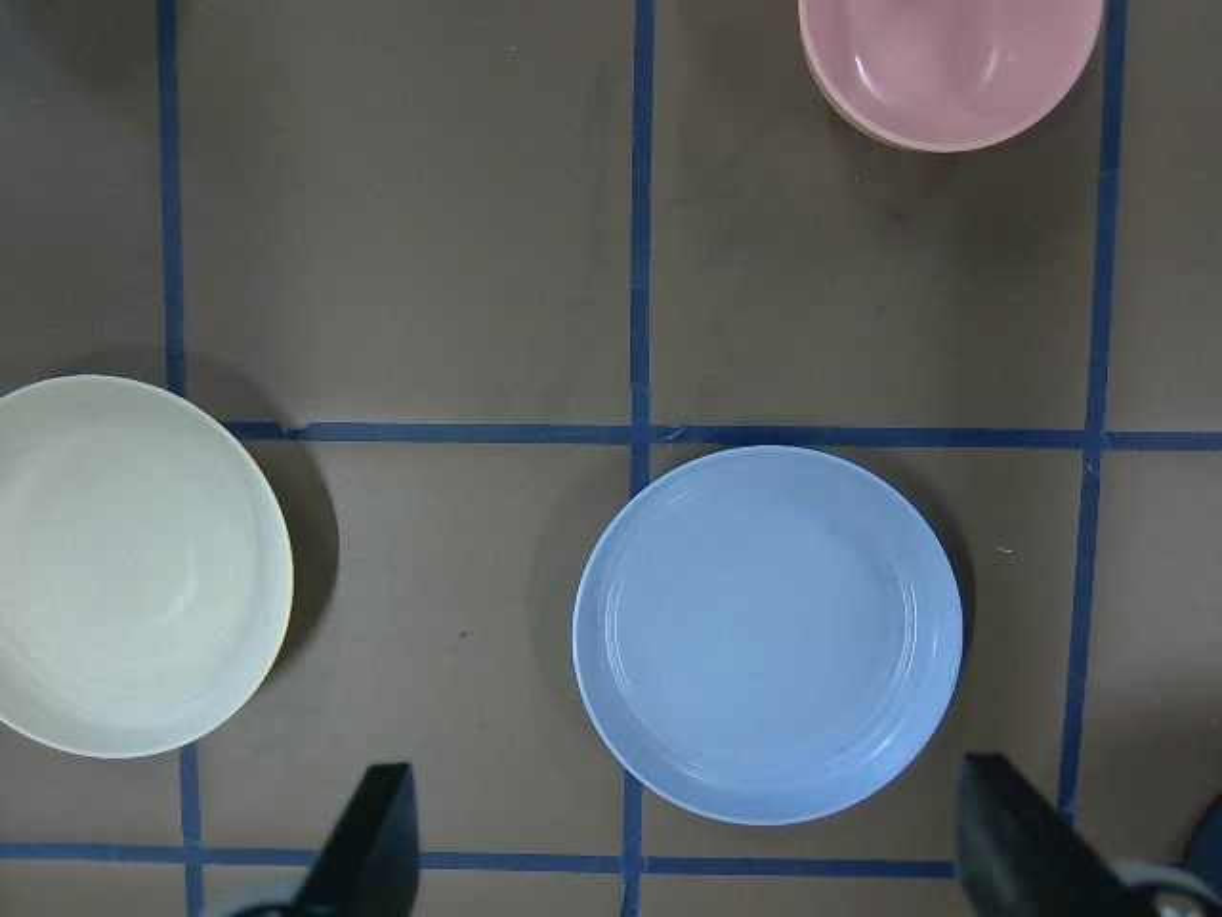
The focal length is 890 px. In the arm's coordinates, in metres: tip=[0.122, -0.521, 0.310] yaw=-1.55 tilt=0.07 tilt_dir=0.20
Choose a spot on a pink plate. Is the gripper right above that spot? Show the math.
Pink plate: at (930, 75)
Going straight down, the gripper lands at: (648, 546)
Offset right in the image ~ 0.147 m
Offset up in the image ~ 0.237 m
Image right, in the arm's axes = (cos(yaw), sin(yaw)) = (cos(-1.55), sin(-1.55)) = (0.021, -1.000)
Image up, in the arm's axes = (-sin(yaw), cos(yaw)) = (1.000, 0.021)
Move = offset right * image right + offset up * image up = 0.147 * (0.021, -1.000) + 0.237 * (1.000, 0.021) = (0.240, -0.142) m
Target = tip + move = (0.122, -0.521) + (0.240, -0.142) = (0.362, -0.663) m
Distance to move = sqrt(0.240**2 + (-0.142)**2) = 0.279 m
Lined up (within 0.02 m)? 0.279 >= 0.02, so no
